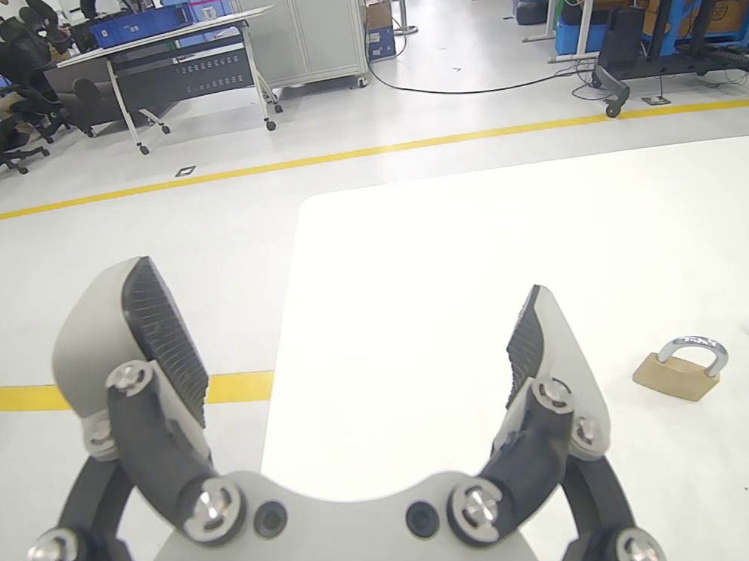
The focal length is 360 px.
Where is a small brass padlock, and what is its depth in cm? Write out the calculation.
Pixel: (668, 374)
Endpoints: (652, 353), (719, 378)
Apparent size = √((719 − 652)² + (378 − 353)²) = 72 px
Physical size ≈ 4.6 cm
Depth = focal length × physical size / apparent size = 360 × 4.6 / 72 = 23.0 cm
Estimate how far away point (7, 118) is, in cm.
322.3
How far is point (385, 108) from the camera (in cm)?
249.5
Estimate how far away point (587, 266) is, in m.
0.36
